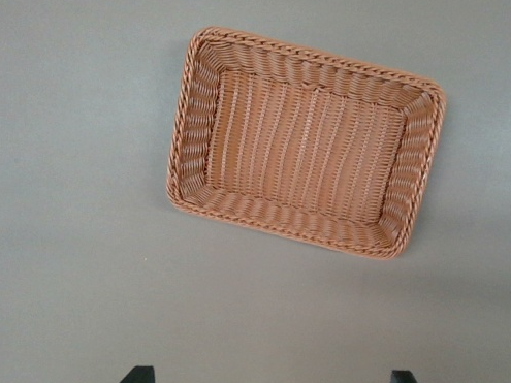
Looking at the picture, what's the actual width of the basket at (302, 144)? Around 24.6 cm across.
Length of the basket at (302, 144) (longest side)? About 34.5 cm.
So how far away from us is the basket at (302, 144) in this picture? Roughly 59.1 cm from the viewpoint.
